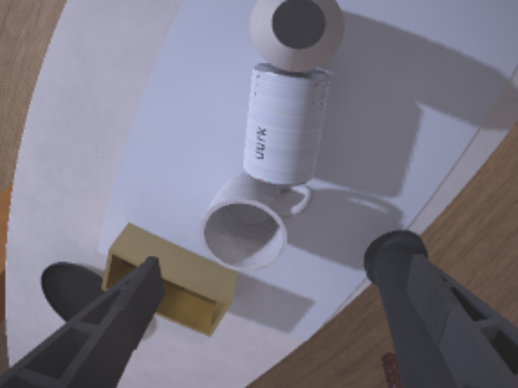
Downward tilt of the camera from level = 62°
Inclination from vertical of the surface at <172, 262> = 0°
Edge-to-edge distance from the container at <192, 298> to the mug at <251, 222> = 2.8 in
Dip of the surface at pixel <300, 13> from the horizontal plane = 0°
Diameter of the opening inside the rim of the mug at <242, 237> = 3.2 in
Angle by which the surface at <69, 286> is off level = 0°
